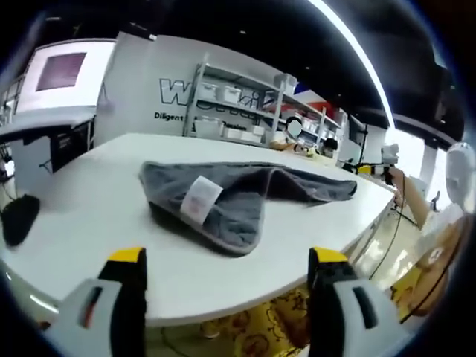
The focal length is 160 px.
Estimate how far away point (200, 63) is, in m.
2.243
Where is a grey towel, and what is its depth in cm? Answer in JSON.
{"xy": [232, 224], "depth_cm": 17.8}
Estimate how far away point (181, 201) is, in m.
0.163
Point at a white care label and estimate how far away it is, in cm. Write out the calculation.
Location: (202, 195)
Endpoints: (189, 217), (210, 181)
Size in pixels = √((210 - 189)² + (217 - 181)²) = 42 px
Physical size ≈ 4.6 cm
Distance from the camera = focal length · physical size / size in pixels = 160 · 4.6 / 42 = 17.5 cm
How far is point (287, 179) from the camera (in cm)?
33.2
